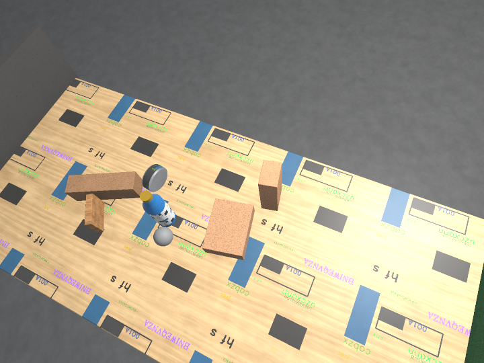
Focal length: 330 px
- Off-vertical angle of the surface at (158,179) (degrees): 0
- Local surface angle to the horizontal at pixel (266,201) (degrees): 90
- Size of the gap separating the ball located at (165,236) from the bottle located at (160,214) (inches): 0.3
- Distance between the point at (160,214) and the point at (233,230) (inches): 8.1
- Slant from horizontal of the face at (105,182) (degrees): 0
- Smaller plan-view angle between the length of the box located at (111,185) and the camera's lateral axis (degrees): 1
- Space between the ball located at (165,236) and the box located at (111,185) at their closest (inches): 5.4
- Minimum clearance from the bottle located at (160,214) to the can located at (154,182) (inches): 2.3
